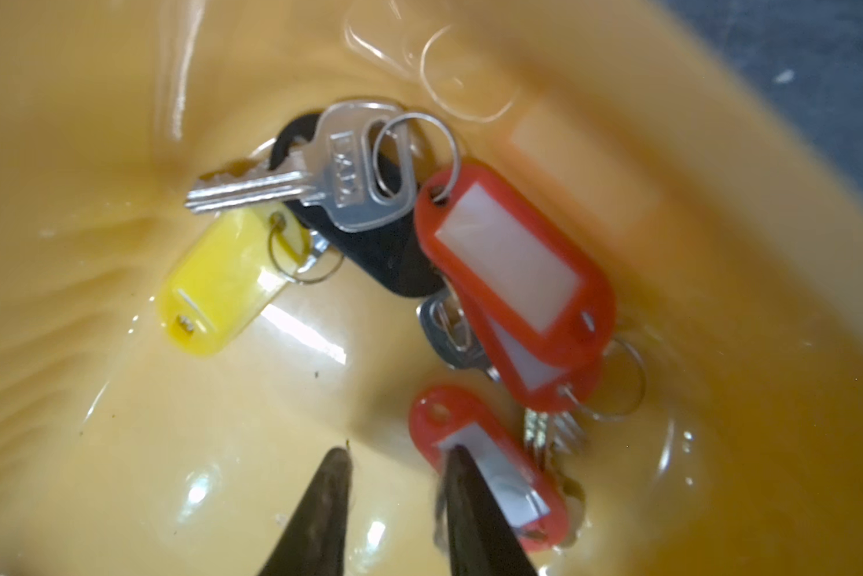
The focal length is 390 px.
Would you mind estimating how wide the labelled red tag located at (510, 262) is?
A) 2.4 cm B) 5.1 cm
A
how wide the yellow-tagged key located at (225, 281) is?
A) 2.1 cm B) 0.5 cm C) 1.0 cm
A
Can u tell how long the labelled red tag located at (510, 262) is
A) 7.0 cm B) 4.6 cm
B
